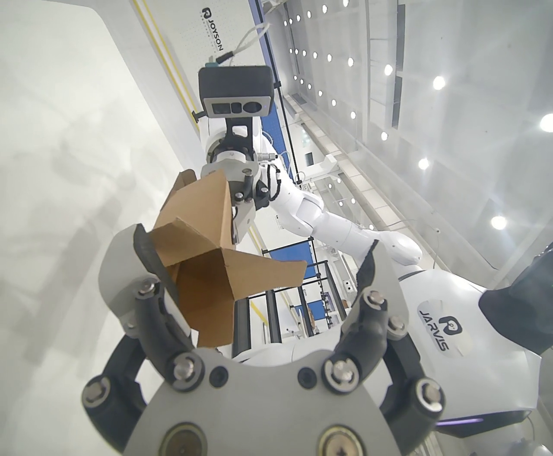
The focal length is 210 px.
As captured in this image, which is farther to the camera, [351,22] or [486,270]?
[351,22]

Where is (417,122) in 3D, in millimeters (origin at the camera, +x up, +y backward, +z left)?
(2126, -3841, -2984)

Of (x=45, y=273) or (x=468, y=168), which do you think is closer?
(x=45, y=273)

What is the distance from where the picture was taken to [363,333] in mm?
64

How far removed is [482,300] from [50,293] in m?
0.646

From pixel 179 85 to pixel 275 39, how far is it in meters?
5.258

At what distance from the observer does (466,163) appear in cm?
320.9

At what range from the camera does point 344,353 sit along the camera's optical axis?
6.0 cm

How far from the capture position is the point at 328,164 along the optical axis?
639.3cm

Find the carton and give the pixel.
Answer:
[206, 267]

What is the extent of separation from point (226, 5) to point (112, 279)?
2957mm

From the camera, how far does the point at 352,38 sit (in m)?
4.495

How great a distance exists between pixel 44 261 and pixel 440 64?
4990 millimetres

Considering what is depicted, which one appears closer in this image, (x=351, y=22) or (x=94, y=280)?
(x=94, y=280)

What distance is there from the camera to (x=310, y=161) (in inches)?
256.11

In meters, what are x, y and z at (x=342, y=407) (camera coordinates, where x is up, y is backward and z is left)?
(-0.044, -0.050, -0.020)

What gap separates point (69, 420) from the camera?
0.167 meters

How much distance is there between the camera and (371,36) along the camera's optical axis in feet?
13.276
